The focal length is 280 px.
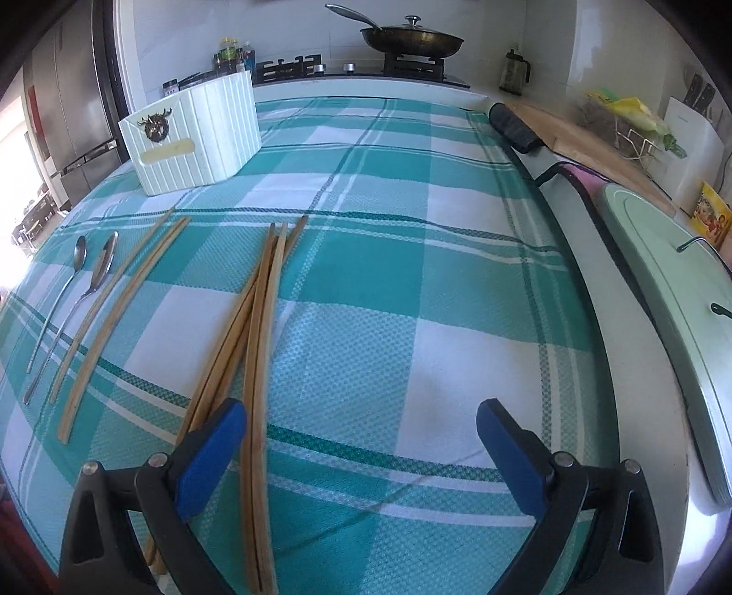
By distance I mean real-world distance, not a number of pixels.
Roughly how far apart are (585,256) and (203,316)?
0.268 metres

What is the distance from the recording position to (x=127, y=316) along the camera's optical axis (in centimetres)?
15.9

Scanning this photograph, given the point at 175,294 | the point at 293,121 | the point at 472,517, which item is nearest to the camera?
the point at 472,517

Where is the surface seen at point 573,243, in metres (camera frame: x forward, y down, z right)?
(0.173, -0.059, 0.170)

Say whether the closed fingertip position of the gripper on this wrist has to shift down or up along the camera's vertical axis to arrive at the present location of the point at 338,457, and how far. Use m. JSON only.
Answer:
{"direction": "down", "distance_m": 0.027}

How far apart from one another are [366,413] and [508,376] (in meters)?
0.077

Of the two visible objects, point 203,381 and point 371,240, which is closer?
point 203,381

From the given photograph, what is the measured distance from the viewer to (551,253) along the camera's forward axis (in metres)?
0.187

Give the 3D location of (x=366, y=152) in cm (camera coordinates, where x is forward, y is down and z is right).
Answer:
(29.9, -19.9, 0.6)

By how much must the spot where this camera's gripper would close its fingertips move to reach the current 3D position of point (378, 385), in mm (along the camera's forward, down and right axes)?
(6, -3, 7)

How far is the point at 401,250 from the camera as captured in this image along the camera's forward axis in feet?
0.626

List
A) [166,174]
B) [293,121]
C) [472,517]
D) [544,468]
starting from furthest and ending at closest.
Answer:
[293,121] → [166,174] → [472,517] → [544,468]

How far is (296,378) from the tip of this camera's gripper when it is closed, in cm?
3.6

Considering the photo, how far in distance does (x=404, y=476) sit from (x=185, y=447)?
8.9 cm

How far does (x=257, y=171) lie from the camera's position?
278 mm

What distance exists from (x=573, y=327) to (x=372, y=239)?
15.4 centimetres

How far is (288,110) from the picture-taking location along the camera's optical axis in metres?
0.465

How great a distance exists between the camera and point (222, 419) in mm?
89

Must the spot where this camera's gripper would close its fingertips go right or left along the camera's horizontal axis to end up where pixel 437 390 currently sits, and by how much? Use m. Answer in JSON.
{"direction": "right", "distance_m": 0.036}

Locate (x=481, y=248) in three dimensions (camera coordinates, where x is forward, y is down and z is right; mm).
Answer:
(193, -51, 90)

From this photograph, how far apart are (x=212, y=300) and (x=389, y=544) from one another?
0.171 meters

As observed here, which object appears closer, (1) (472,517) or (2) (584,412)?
(1) (472,517)

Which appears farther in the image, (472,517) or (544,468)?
(472,517)

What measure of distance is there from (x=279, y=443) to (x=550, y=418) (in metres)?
0.137

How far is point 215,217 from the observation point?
0.225 meters

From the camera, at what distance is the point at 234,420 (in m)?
0.096

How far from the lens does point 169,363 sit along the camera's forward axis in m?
0.139
